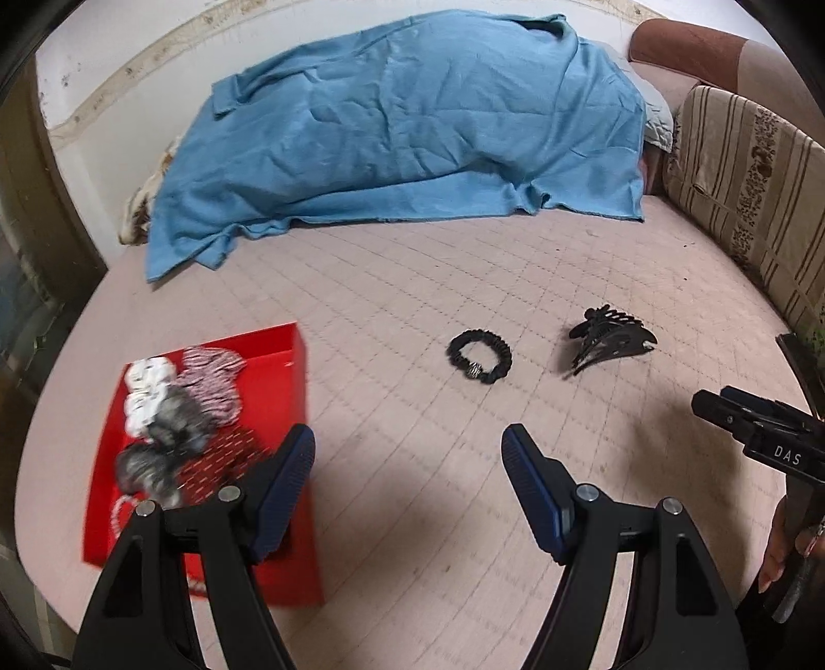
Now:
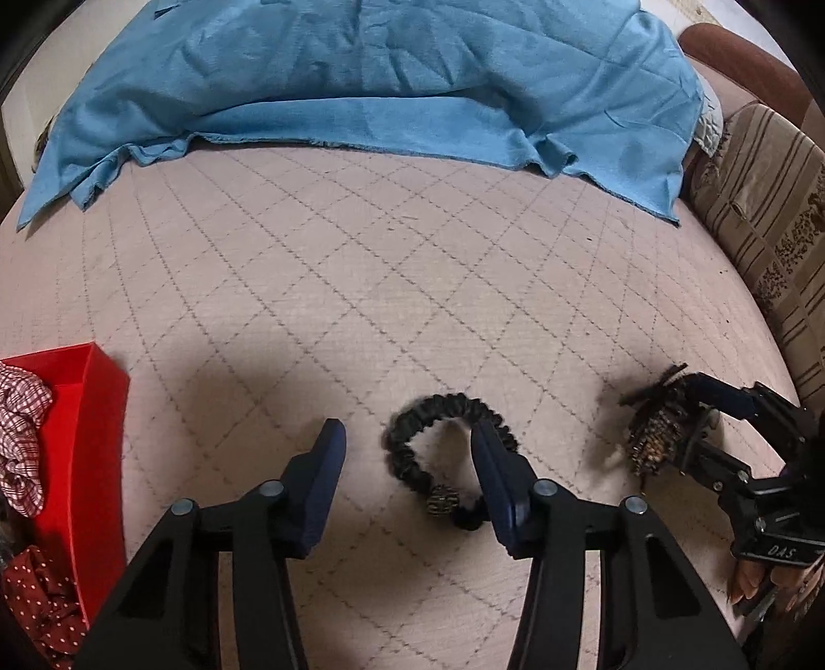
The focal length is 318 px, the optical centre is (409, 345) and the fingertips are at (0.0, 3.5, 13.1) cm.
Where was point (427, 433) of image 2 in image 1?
[467, 348]
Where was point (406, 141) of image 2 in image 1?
[436, 211]
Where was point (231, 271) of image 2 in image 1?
[357, 295]
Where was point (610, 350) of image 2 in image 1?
[568, 307]
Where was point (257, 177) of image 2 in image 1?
[350, 244]
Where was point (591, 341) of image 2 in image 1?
[554, 304]
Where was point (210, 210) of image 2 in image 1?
[328, 265]
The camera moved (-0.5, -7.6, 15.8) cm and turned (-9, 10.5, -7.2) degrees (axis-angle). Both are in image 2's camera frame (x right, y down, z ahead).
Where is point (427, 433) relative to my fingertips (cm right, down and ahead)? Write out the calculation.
Same point in image 1: (467, 348)
Lens distortion: small
With the camera's turn undone = (467, 348) rotated by (9, -10.5, 7.2) degrees = (411, 302)
Shift in y = 302 - 433 = -131 px
Pixels from centre = 302 - 345 = -43 px
Depth = (focal length × move down - pixels from centre × move ahead) / shift = (318 × (-7.6) - (-43) × 15.8) / (-131) = (-2416.8 - (-679.4)) / (-131) = -1737.4 / (-131) = 13.3 cm
Right of the camera = (x - centre x) × depth / focal length = (427 - 409) × 13.3 / 318 = 0.8 cm
Down from the camera = (y - centre y) × depth / focal length = (433 - 345) × 13.3 / 318 = 3.7 cm
From the fingertips = (right, down, depth) - fingertips = (0.8, 3.7, 13.3) - (0.0, 3.5, 13.1) = (0.8, 0.2, 0.2) cm
Would closing now pinch that exact spot? yes
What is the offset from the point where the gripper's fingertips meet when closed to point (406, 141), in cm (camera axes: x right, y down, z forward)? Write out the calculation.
Same point in image 1: (436, 211)
Lens distortion: too large to triangulate
Estimated depth ≈ 25.6 cm
Right of the camera ≈ -0.3 cm
Down from the camera ≈ -19.3 cm
From the fingertips = (right, down, depth) - fingertips = (-0.3, -19.3, 25.6) - (0.0, 3.5, 13.1) = (-0.3, -22.8, 12.5) cm
Would closing now pinch that exact spot? no
